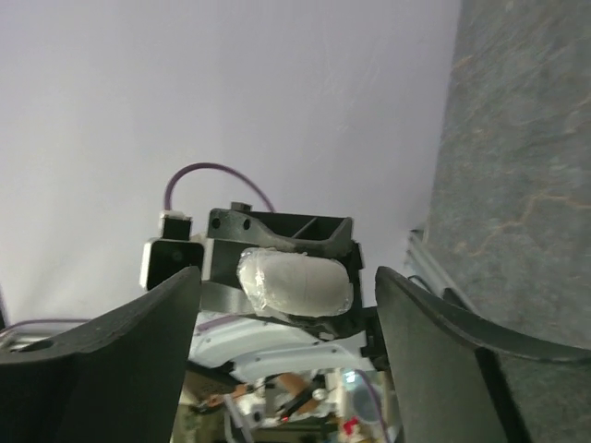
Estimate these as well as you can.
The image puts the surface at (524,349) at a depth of 6.4 centimeters.
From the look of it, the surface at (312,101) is 68.2 centimeters from the camera.
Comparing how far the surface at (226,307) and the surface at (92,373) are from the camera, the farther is the surface at (226,307).
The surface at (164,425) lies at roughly 10.4 centimeters from the camera.
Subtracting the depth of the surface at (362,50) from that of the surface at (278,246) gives -46.9 centimeters.
